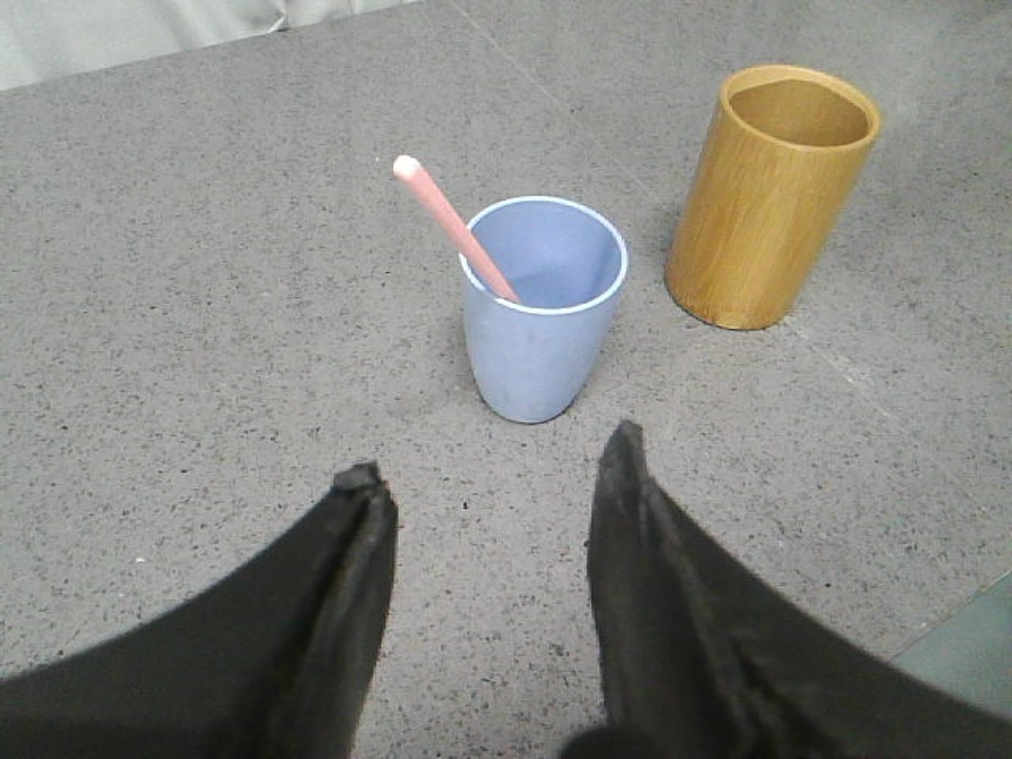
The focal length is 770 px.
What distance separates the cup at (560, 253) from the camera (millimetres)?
400 mm
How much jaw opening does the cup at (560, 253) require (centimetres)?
6.8 cm
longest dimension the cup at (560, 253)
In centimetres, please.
11.7 cm
